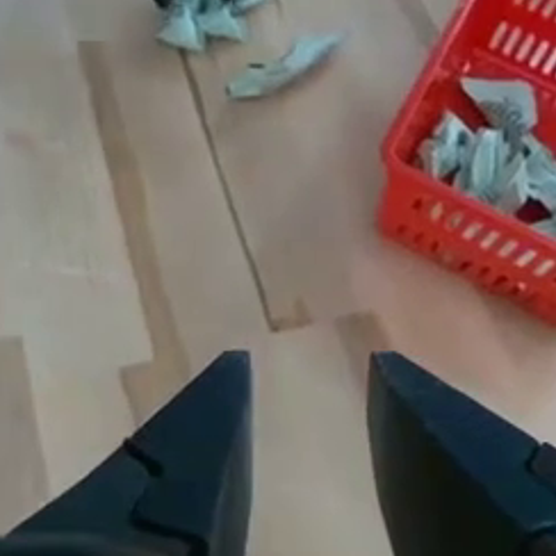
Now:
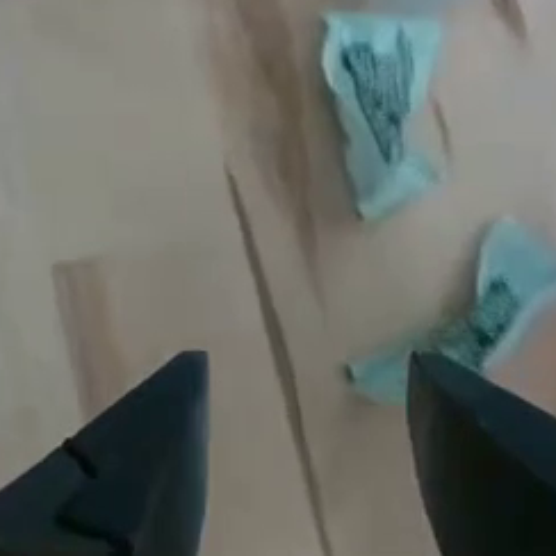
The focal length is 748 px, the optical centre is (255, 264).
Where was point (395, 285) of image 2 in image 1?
[252, 59]
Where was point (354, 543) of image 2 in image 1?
[231, 159]
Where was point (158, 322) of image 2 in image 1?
[129, 66]
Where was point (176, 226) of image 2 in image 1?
[139, 31]
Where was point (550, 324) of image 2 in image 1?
[337, 79]
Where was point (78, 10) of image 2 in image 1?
out of view
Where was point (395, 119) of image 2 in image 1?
out of view
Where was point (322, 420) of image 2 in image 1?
[214, 108]
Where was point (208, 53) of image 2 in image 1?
out of view
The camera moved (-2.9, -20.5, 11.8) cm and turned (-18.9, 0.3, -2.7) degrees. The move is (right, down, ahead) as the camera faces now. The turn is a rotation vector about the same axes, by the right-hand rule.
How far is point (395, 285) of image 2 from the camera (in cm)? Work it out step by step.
Same point in image 1: (252, 59)
Lens distortion: small
With the camera's turn undone = (252, 59) rotated by (18.9, -0.3, 2.7) degrees = (265, -245)
Shift in y = -245 - 285 = -530 px
Pixels from centre = -245 - 264 = -509 px
Depth = (focal length * move down - pixels from centre * move ahead) / shift = (748 * (-20.5) - (-509) * 11.8) / (-530) = (-15334 - (-6006.2)) / (-530) = -9327.8 / (-530) = 17.6 cm
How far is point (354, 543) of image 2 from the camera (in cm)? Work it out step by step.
Same point in image 1: (231, 159)
Lens distortion: small
With the camera's turn undone = (231, 159) rotated by (18.9, -0.3, 2.7) degrees = (236, -117)
Shift in y = -117 - 543 = -660 px
Pixels from centre = -117 - 264 = -381 px
Depth = (focal length * move down - pixels from centre * move ahead) / shift = (748 * (-20.5) - (-381) * 11.8) / (-660) = (-15334 - (-4495.8)) / (-660) = -10838.2 / (-660) = 16.4 cm
